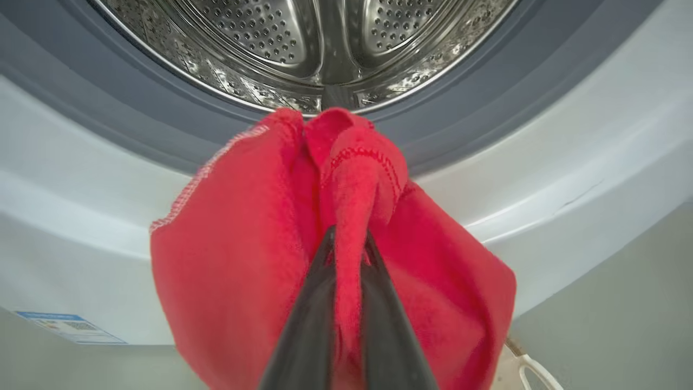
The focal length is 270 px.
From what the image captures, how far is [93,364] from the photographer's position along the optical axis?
0.992 feet

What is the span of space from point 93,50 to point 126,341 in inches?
13.67

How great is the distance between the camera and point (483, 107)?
5.79 inches

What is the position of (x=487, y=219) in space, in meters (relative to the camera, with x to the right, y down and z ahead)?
(0.101, 0.022, 0.187)

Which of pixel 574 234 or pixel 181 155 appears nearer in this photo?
pixel 181 155

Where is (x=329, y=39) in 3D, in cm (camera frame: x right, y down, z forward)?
(-2.2, -21.0, 37.1)

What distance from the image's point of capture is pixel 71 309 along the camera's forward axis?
0.232m

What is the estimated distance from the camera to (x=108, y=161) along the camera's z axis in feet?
0.447

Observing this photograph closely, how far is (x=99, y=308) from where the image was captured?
0.234 m

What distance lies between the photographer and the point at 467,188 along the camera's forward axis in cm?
17.2

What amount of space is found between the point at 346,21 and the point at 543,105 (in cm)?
30.7

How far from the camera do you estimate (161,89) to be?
0.152 meters

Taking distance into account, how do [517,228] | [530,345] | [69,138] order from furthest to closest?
[530,345]
[517,228]
[69,138]

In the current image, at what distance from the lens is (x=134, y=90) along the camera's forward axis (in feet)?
0.441

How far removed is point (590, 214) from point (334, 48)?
1.154 feet

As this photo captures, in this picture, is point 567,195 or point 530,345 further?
point 530,345

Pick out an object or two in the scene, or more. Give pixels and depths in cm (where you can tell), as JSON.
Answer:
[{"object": "clothes", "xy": [243, 260]}, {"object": "washing machine", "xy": [569, 162], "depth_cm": 15.6}]

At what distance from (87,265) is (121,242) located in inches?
1.53
